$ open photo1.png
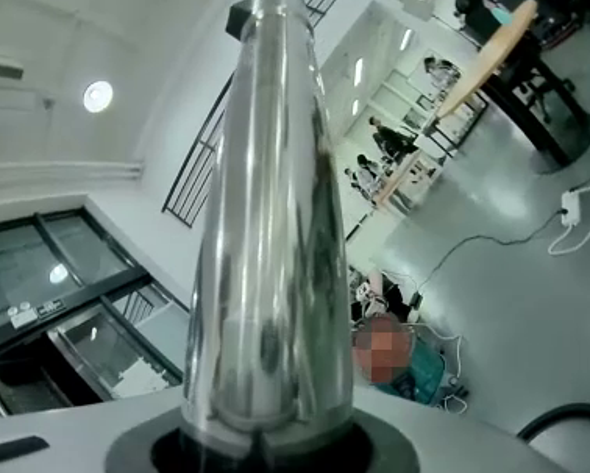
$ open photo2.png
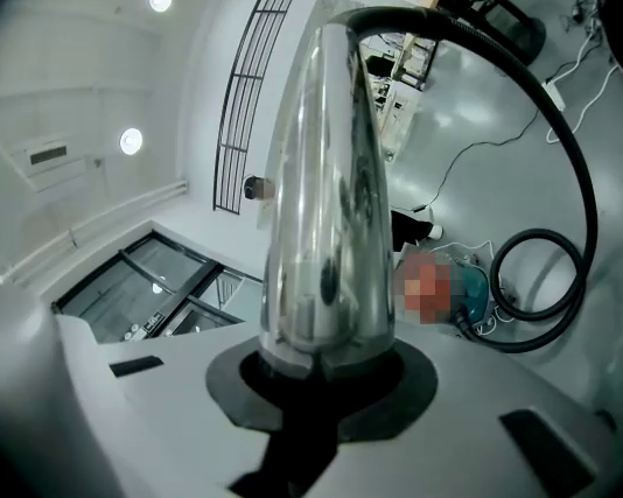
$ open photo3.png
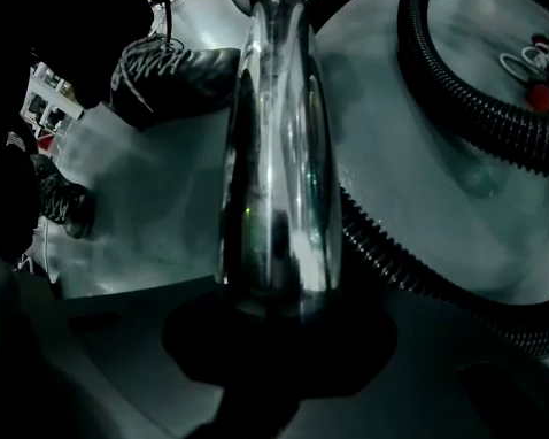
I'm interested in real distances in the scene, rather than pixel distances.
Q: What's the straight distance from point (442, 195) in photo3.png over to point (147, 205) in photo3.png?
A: approx. 1.0 ft
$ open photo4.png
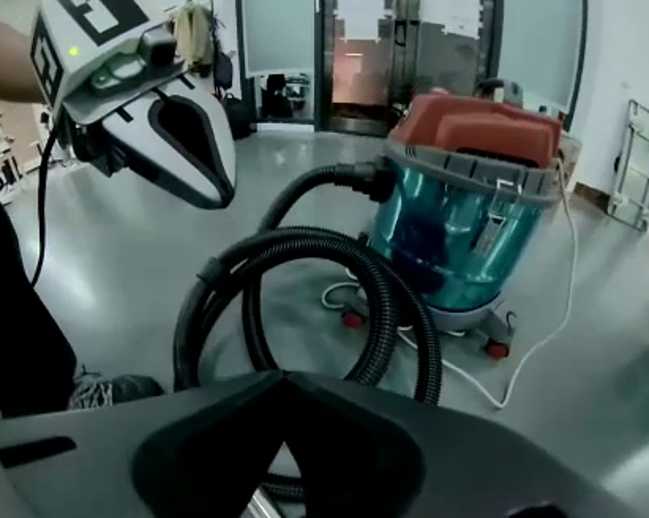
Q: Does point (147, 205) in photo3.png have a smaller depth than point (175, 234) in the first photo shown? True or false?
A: true
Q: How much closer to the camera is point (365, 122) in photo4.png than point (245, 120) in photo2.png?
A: 1.9 ft
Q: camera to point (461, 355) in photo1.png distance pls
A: approx. 3.2 ft
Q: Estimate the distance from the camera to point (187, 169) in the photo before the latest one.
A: approx. 0.6 ft
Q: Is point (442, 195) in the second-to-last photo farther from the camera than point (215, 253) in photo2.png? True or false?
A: false
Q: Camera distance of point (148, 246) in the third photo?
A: approx. 0.6 ft
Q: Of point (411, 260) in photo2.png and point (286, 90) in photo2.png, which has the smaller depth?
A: point (411, 260) in photo2.png
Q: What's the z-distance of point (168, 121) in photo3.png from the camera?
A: approx. 0.7 ft
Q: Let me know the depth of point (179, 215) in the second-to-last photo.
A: approx. 0.6 ft
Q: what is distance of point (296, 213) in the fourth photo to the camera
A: approx. 2.9 ft
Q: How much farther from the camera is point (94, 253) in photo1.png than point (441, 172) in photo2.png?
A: 5.7 ft
